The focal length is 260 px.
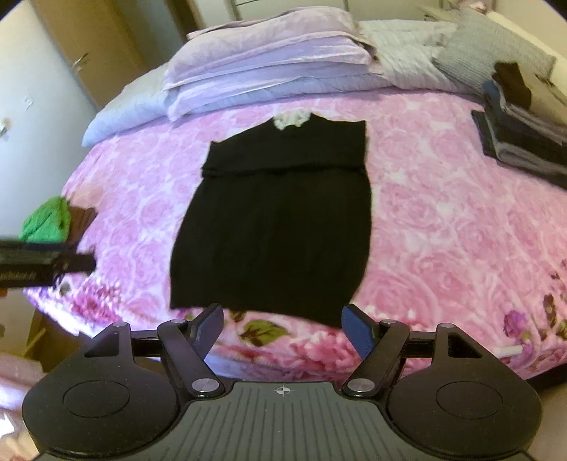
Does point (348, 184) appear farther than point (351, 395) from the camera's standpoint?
Yes

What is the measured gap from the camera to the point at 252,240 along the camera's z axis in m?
0.52

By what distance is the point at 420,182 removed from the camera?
52.1 centimetres

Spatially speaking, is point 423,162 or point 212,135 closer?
point 423,162

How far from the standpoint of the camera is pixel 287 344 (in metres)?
0.40

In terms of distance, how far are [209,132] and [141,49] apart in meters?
2.41

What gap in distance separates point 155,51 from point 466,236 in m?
3.36

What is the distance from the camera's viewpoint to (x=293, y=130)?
682 mm

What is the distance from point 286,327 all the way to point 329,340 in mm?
75

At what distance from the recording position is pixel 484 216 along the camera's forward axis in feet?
1.43

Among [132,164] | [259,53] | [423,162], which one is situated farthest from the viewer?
[132,164]

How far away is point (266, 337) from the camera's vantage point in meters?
0.41

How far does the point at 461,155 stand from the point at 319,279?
51.4cm

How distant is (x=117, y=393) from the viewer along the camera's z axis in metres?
0.05

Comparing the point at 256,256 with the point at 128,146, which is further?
the point at 128,146

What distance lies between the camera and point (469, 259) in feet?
1.31

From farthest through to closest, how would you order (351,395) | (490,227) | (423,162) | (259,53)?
1. (259,53)
2. (423,162)
3. (490,227)
4. (351,395)

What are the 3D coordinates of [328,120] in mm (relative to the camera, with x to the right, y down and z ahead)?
(138, -345, 672)

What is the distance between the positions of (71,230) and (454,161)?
1.12m

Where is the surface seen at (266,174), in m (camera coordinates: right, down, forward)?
(-0.030, -0.164, 0.613)

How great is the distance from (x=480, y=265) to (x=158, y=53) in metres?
3.42

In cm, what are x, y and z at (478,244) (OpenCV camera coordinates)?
(39.7, 0.3, 41.0)

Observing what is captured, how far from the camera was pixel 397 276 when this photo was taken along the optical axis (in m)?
0.42
